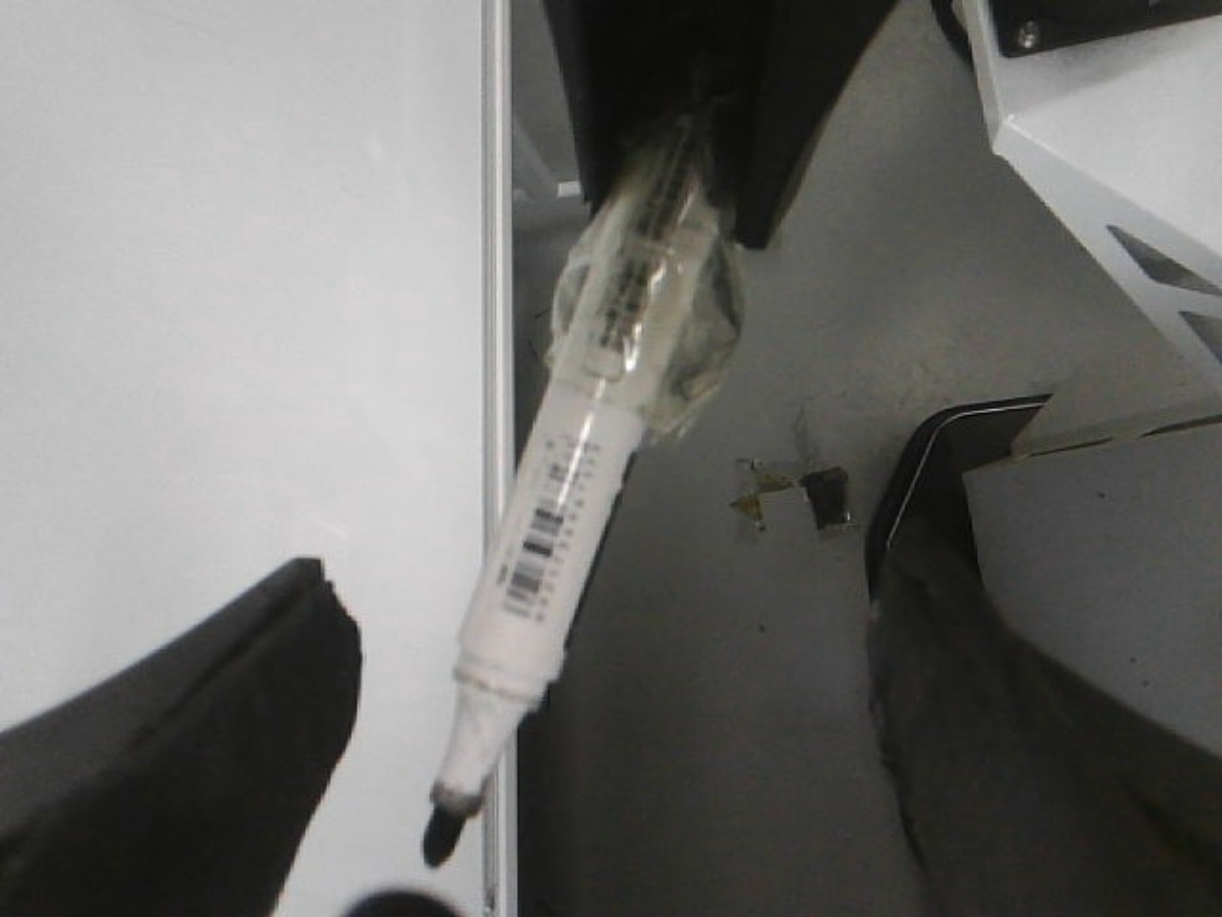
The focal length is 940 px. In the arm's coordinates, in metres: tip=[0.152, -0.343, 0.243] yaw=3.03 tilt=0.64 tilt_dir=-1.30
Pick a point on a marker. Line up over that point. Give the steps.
Marker: pixel (564, 518)
Going straight down, the gripper lands at: (818, 653)
Offset right in the picture ≈ -0.009 m
Offset up in the picture ≈ 0.022 m
Picture right, in the arm's axes = (cos(yaw), sin(yaw)) = (cos(3.03), sin(3.03)) = (-0.994, 0.111)
Picture up, in the arm's axes = (-sin(yaw), cos(yaw)) = (-0.111, -0.994)
Move = offset right · picture right + offset up · picture up = -0.009 · (-0.994, 0.111) + 0.022 · (-0.111, -0.994) = (0.007, -0.023) m
Target = tip + move = (0.152, -0.343) + (0.007, -0.023) = (0.159, -0.366) m
Distance to move = √(0.007² + (-0.023)²) = 0.024 m
Lined up before moving (within 0.02 m)? 0.024 ≥ 0.02, so no
